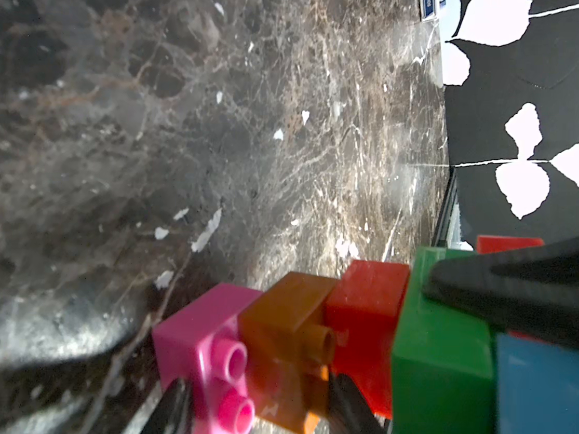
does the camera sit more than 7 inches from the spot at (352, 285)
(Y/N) N
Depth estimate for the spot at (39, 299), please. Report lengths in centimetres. ~7.2 centimetres
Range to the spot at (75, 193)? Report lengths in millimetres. ~78 millimetres
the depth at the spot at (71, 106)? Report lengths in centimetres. ~7.6 centimetres
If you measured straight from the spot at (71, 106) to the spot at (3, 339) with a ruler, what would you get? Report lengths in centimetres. ~4.9 centimetres
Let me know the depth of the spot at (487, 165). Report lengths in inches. ~26.8 inches
